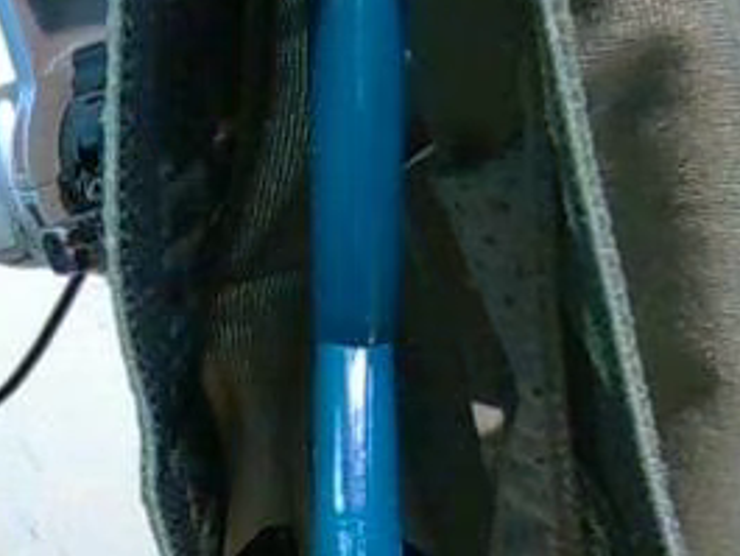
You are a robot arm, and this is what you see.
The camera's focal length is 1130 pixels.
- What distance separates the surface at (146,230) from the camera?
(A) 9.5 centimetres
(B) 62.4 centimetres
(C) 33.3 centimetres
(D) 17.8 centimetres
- (A)
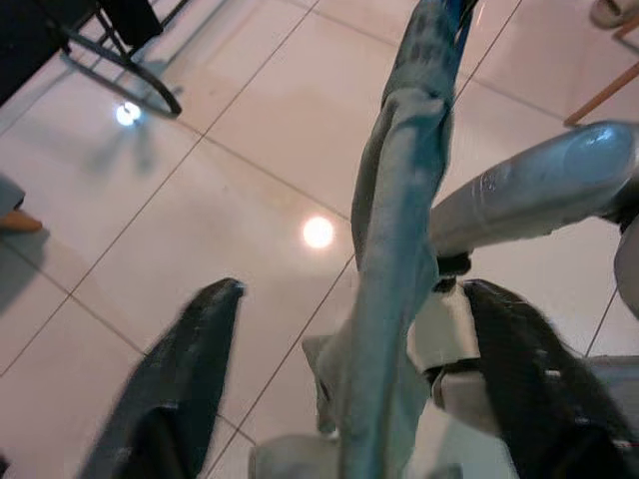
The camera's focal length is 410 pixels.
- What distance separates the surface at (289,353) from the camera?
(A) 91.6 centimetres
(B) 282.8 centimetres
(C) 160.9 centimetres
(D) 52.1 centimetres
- (A)
